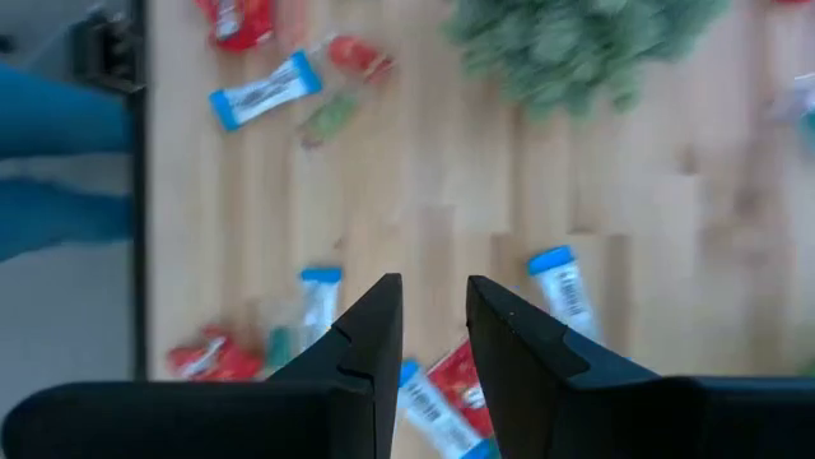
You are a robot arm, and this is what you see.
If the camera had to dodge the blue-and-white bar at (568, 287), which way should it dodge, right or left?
left
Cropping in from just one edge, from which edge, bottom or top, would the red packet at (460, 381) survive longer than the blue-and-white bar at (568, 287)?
top
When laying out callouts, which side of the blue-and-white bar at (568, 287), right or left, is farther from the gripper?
right
